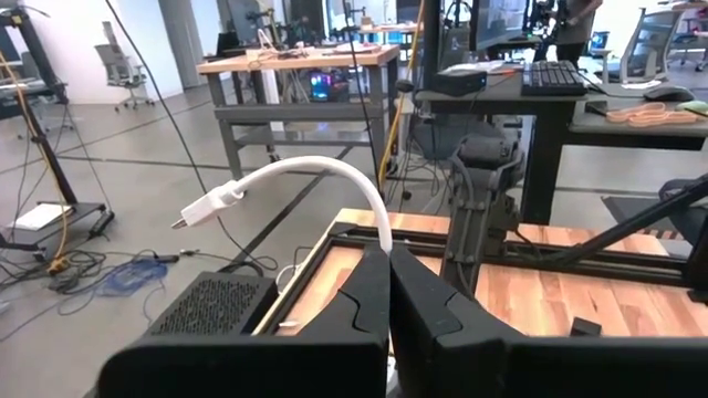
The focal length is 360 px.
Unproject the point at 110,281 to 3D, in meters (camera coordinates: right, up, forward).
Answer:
(-1.387, -0.445, 1.994)

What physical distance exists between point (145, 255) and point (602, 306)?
2.331 metres

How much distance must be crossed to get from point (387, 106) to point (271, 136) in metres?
1.020

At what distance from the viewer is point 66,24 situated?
4.945m

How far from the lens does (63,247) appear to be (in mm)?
2301

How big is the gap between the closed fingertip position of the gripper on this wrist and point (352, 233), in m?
0.788

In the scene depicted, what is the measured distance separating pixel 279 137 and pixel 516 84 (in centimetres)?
204.6

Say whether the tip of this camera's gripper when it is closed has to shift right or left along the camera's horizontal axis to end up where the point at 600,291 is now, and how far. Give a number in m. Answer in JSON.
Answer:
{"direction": "right", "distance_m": 0.449}

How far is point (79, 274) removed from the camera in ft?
6.743

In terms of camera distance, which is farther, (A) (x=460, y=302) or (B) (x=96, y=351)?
(B) (x=96, y=351)

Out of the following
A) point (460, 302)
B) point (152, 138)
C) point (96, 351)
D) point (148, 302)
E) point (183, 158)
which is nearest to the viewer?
point (460, 302)

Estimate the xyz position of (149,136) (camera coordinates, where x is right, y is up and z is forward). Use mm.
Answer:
(-2545, 809, 4375)

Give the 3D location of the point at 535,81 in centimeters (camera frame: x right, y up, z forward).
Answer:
(49.1, 33.2, 97.5)

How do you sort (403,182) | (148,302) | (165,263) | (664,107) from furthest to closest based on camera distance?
(403,182)
(165,263)
(148,302)
(664,107)

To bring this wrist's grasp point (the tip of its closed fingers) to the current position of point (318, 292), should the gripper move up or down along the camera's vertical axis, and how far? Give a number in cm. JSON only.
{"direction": "down", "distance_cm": 16.6}

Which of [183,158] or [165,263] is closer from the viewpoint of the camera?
[165,263]

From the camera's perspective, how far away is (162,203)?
2.811 metres

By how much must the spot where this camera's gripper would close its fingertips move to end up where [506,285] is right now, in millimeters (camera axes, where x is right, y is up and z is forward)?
(285, -146, 595)

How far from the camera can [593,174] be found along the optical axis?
8.703ft

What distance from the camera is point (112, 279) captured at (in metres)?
2.013

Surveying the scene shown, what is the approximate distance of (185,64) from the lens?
5417 millimetres

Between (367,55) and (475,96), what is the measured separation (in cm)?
121.6

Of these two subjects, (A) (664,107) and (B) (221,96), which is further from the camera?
(B) (221,96)

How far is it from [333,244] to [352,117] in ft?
5.089

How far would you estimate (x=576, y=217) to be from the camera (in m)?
2.178

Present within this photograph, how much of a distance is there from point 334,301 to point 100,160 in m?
4.602

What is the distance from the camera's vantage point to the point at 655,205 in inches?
25.14
